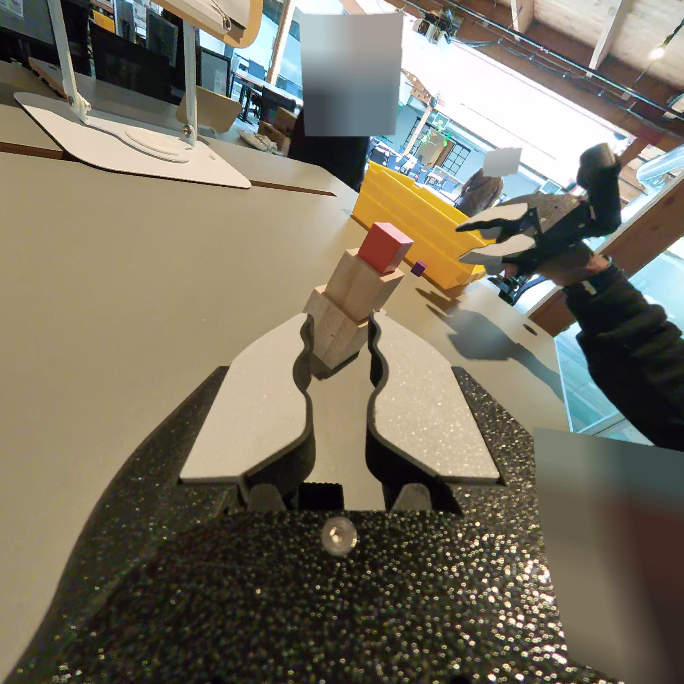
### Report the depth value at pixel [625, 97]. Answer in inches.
162.0in

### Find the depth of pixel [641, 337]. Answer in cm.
36.5cm

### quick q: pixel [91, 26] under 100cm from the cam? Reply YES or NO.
NO

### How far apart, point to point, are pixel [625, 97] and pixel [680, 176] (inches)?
188.6in

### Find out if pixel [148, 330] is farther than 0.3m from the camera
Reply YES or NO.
NO

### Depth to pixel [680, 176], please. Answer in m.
1.234m

